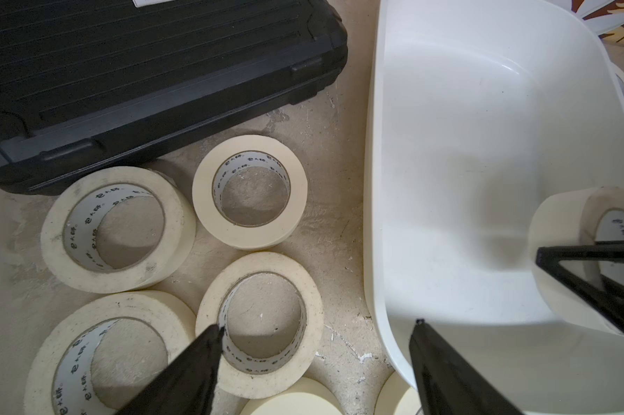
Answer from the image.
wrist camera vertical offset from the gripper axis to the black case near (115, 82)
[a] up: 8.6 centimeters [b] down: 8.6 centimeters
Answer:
a
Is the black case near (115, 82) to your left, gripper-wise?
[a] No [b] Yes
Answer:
b
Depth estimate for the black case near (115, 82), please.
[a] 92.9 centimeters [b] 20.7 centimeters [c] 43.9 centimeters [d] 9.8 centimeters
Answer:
b
